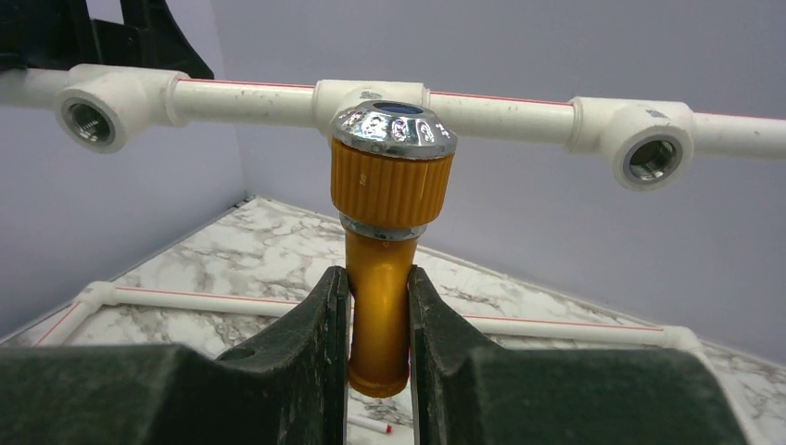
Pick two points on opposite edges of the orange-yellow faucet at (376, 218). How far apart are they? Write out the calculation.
Actual span ≈ 7.6 cm
Opposite edges: (352, 339), (400, 103)
Span in pixels = √((400 − 352)² + (339 − 103)²) = 241 px
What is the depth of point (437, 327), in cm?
8.9
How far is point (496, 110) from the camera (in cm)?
23.2
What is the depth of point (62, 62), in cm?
25.2
